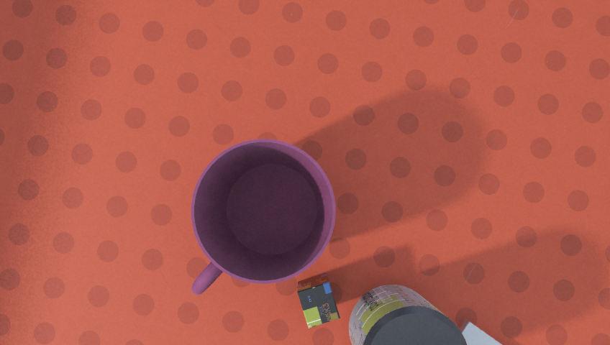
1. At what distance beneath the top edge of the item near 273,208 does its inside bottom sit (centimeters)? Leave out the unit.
10
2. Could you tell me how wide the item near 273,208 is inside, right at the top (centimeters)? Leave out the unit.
10
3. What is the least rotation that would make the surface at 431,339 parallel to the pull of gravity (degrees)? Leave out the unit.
90
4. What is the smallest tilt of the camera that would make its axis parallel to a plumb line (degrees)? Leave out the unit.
3
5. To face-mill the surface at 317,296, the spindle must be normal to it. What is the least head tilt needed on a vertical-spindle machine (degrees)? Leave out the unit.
0
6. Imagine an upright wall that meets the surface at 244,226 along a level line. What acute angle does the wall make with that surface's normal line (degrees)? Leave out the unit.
0
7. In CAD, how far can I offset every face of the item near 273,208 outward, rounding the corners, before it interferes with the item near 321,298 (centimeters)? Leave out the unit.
2
